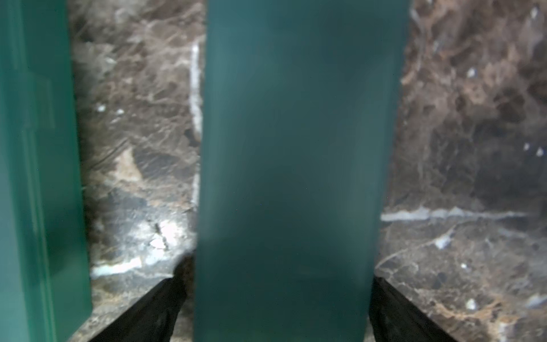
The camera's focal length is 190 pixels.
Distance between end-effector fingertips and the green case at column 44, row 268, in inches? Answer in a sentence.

The green case at column 44, row 268 is located 3.7 inches from the end effector's fingertips.

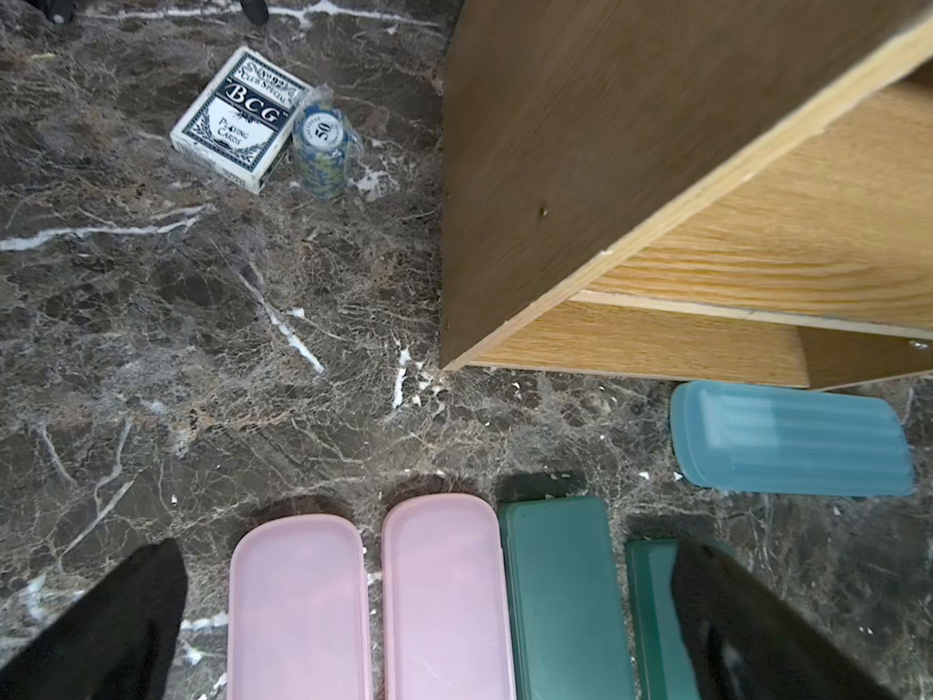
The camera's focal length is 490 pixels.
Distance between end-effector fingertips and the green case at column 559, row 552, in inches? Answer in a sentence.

The green case at column 559, row 552 is located 9.8 inches from the end effector's fingertips.

